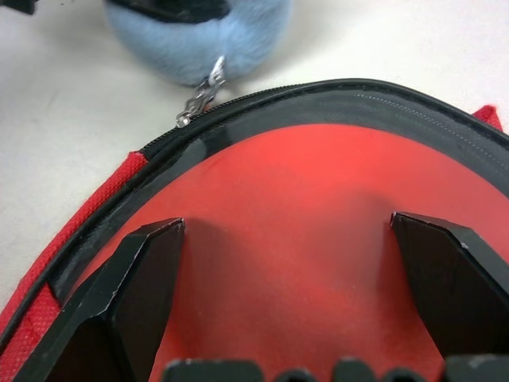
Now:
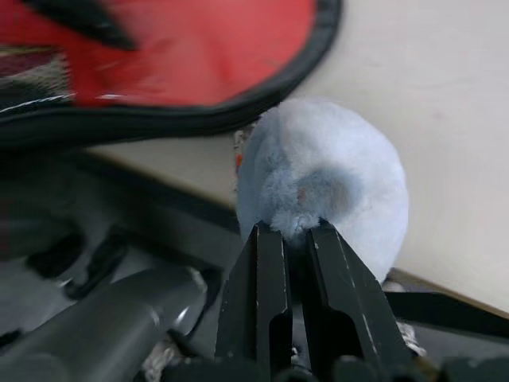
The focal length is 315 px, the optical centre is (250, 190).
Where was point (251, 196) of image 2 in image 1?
moved
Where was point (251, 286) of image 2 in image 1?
on the gripper
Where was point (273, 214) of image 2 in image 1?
moved
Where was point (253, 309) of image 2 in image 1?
on the gripper
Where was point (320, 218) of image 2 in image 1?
moved
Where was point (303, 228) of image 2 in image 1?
moved
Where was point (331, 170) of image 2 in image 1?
moved
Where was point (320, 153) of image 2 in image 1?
out of view
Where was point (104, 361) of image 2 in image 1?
out of view
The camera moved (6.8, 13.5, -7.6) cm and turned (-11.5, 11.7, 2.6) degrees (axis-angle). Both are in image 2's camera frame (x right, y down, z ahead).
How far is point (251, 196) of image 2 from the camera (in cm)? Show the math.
Same point in image 1: it moved, so can't triangulate
Estimated depth ~ 9.7 cm
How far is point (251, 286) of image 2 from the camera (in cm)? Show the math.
Same point in image 1: it moves with the camera, so can't triangulate
Estimated depth ~ 6.7 cm
